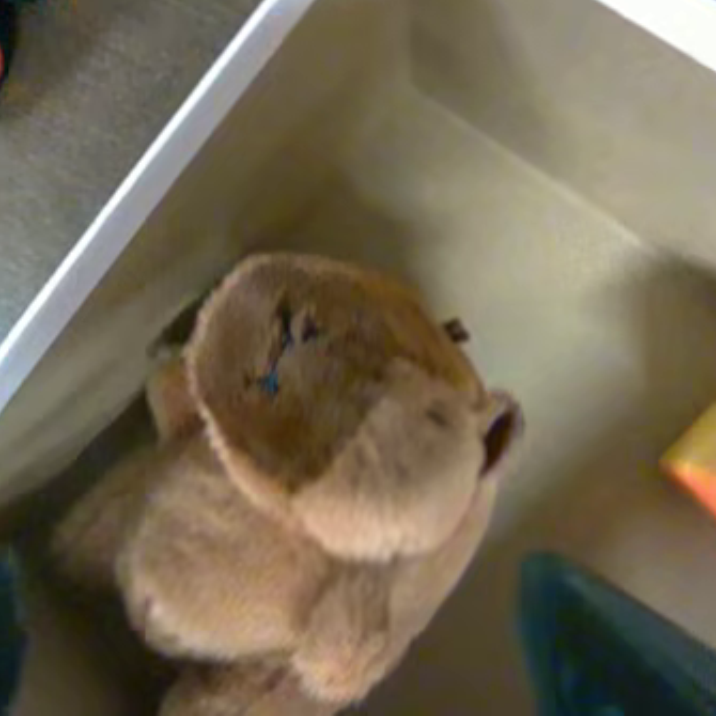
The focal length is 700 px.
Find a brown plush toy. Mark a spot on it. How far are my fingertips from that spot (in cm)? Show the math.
Where the fingertips would meet: at (274, 583), depth ~ 9.5 cm
Brown plush toy: at (278, 535), depth ~ 14.4 cm
Forward = object depth - fingertip depth = 14.4 - 9.5 = 4.9 cm
Right of the fingertips ~ 0.1 cm
Down from the fingertips ~ 0.8 cm
Straight-line distance = sqrt(forward**2 + right**2 + down**2) = sqrt(4.9**2 + 0.1**2 + 0.8**2) = 5.0 cm
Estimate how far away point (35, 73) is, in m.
0.259
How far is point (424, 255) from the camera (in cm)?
22.1
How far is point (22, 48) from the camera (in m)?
0.261
